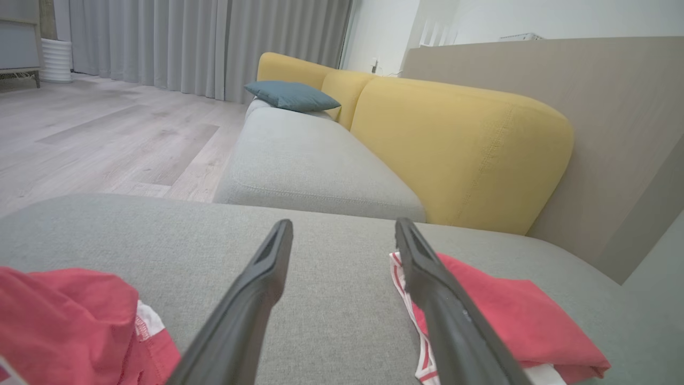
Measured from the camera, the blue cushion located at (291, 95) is 1595 mm away.
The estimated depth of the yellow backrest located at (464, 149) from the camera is 696 mm.
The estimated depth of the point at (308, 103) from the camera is 1644 mm.
